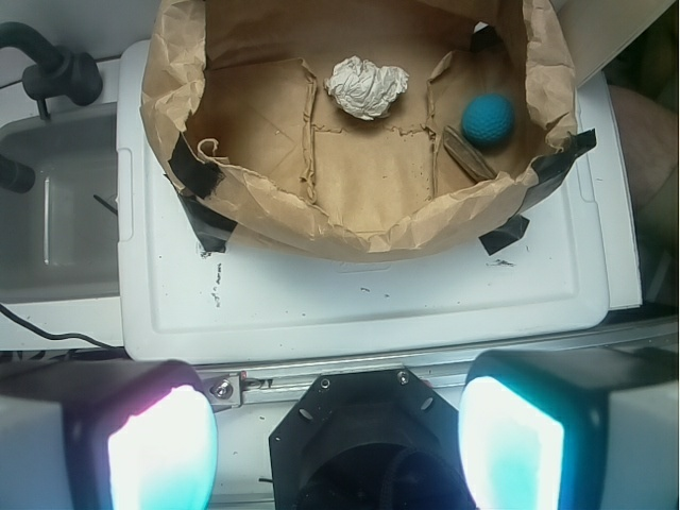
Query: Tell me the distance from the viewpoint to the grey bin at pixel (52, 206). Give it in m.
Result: 0.417m or so.
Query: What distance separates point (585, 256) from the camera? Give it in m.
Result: 0.299m or so.
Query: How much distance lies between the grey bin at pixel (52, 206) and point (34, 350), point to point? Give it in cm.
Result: The distance is about 19.1cm.
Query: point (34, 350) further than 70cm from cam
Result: No
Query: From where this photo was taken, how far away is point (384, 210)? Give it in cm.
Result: Estimated at 29.9cm.
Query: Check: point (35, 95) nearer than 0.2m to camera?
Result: No
